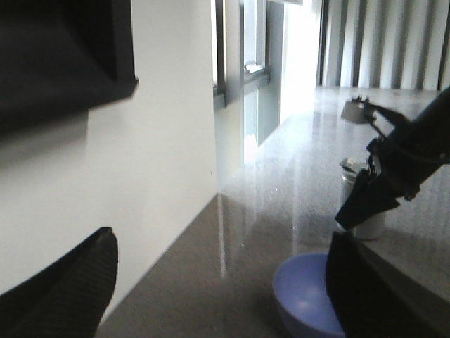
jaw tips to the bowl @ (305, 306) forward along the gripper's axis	29.0 centimetres
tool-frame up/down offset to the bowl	down: 30.3 centimetres
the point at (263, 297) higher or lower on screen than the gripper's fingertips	lower
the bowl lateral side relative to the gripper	right
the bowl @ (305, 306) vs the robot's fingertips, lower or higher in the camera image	lower
